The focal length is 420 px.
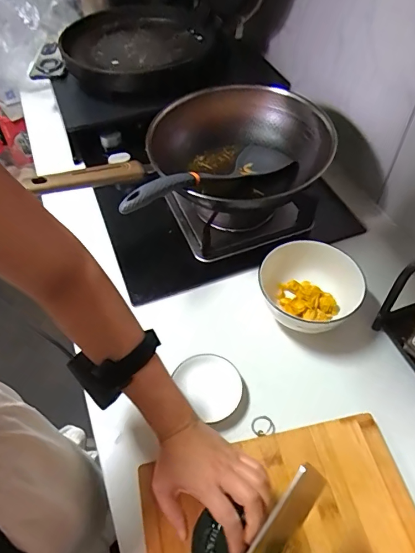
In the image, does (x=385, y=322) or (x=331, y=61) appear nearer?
(x=385, y=322)

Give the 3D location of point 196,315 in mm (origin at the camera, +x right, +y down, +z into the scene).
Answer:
(-18, 64, 683)

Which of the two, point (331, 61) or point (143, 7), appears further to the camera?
point (143, 7)

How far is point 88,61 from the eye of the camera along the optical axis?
0.869 metres

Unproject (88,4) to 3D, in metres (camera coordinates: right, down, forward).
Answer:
(-0.296, -0.677, 1.043)

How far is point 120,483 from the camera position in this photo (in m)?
0.524

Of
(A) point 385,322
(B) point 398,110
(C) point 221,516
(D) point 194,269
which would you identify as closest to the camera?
(C) point 221,516

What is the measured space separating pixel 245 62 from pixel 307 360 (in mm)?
753

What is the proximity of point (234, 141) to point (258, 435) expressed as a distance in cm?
52.8

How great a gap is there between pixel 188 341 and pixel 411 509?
1.191ft

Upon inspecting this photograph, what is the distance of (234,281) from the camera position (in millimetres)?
704

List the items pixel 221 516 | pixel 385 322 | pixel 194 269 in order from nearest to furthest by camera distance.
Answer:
pixel 221 516 < pixel 385 322 < pixel 194 269

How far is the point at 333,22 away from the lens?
2.578ft

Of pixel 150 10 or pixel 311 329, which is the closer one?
pixel 311 329

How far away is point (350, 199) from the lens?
80.9 cm

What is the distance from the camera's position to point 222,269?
72.3 centimetres

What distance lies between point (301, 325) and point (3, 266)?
39.1cm

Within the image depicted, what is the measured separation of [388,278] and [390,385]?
22.7 cm

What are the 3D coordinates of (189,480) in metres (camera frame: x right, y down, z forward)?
(-0.018, 0.206, 0.423)

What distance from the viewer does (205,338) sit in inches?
26.27

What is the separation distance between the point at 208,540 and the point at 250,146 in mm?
639

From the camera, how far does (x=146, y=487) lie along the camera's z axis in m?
0.493

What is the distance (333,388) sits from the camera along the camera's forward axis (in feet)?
1.983
